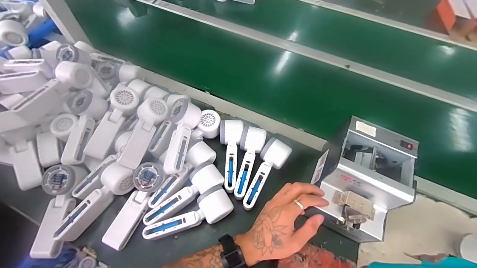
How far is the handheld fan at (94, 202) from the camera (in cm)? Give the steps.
Opposite edges: (57, 240), (129, 168)
True span ≈ 19.7 cm
Apparent span = sqrt((129 - 57)^2 + (240 - 168)^2) = 102 px
Focal length ≈ 210 px
Distance from the camera = focal length * true span / apparent span = 210 * 19.7 / 102 = 40.6 cm
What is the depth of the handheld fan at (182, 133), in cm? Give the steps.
Opposite edges: (186, 99), (174, 173)
True span ≈ 16.1 cm
Apparent span = sqrt((186 - 174)^2 + (173 - 99)^2) = 75 px
Distance from the camera = focal length * true span / apparent span = 210 * 16.1 / 75 = 45.1 cm
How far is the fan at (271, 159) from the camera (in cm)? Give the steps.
Opposite edges: (284, 143), (242, 206)
True span ≈ 16.2 cm
Apparent span = sqrt((284 - 242)^2 + (206 - 143)^2) = 76 px
Distance from the camera = focal length * true span / apparent span = 210 * 16.2 / 76 = 44.8 cm
